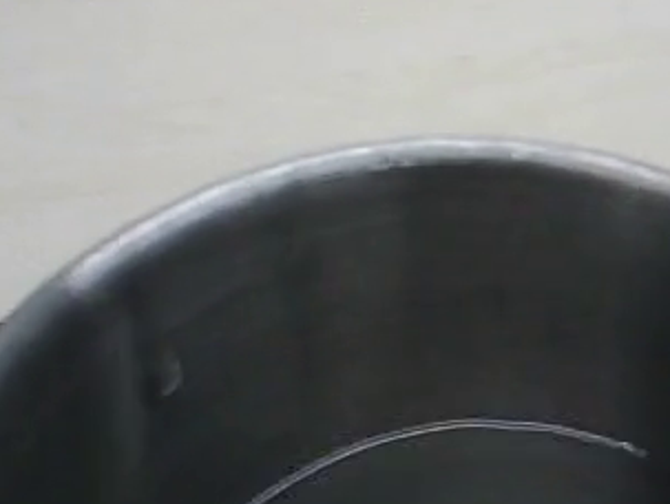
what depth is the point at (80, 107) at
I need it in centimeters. 32.5 centimeters
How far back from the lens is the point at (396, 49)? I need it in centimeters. 32.9 centimeters
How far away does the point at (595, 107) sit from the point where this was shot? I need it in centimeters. 30.2 centimeters
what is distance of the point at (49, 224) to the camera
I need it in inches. 11.6 inches
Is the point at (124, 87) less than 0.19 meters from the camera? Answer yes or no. no
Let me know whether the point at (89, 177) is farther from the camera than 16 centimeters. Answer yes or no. yes
